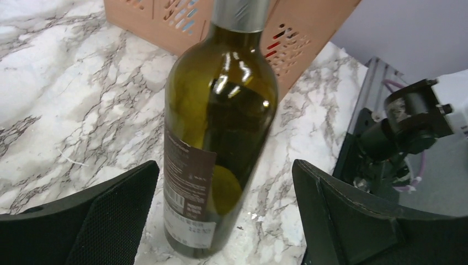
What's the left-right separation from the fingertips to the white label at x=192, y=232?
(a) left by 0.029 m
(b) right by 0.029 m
a
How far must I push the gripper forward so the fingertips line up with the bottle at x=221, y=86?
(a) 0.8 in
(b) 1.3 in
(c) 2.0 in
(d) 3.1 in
a
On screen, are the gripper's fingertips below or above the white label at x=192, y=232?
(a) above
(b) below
a
